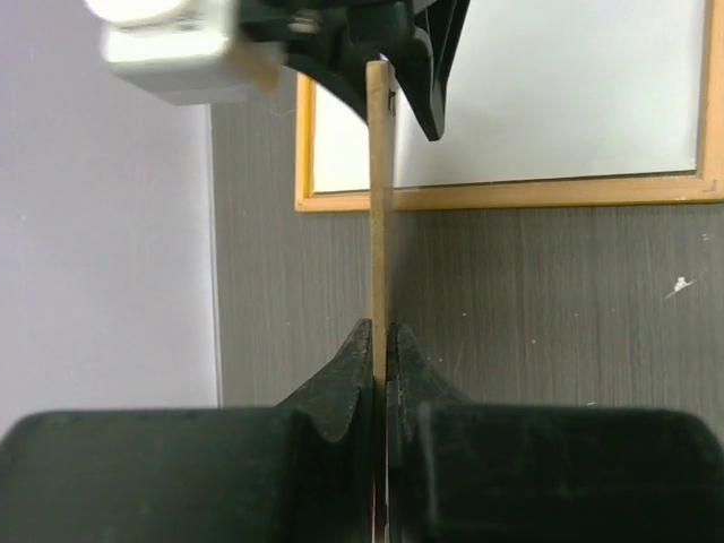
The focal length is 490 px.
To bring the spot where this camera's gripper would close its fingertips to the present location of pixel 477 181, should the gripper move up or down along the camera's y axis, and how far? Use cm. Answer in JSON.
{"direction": "up", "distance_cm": 10.5}

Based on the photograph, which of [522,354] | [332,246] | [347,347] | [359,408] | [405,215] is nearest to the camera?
[359,408]

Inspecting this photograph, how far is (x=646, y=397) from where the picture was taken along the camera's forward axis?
0.373 meters

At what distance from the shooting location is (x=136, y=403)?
66.7cm

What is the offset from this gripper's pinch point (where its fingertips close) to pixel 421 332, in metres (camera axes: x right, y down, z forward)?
(0.057, 0.045, 0.361)

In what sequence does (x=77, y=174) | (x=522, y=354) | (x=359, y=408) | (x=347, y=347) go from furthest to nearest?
(x=77, y=174)
(x=522, y=354)
(x=347, y=347)
(x=359, y=408)

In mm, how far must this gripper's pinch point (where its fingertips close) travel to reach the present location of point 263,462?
118

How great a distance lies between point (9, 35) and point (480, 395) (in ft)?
2.181

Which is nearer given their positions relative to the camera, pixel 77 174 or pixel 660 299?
pixel 660 299

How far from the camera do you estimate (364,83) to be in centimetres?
24.6

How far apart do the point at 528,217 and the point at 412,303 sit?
6.04 inches

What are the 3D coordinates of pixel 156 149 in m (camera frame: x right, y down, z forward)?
(-0.292, -0.174, 0.713)

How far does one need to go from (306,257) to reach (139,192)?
0.869ft

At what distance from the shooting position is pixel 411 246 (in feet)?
1.691

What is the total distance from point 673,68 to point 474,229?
20.3 cm

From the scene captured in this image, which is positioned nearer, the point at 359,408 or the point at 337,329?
the point at 359,408

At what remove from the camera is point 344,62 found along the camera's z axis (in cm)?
23.0

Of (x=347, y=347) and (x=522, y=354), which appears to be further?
(x=522, y=354)

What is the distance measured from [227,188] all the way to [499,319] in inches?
17.84

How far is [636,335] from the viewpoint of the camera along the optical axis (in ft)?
1.234

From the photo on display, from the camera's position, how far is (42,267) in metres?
0.604

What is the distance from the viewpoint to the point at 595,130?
0.387m

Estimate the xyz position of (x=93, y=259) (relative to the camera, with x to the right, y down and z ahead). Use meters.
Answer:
(-0.346, -0.015, 0.648)

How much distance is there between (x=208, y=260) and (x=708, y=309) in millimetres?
648

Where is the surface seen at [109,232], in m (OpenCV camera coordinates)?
(-0.333, -0.052, 0.662)

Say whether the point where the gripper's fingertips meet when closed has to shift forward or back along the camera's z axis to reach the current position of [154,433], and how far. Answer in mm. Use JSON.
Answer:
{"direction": "back", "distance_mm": 116}

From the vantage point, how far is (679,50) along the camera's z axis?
0.346 m
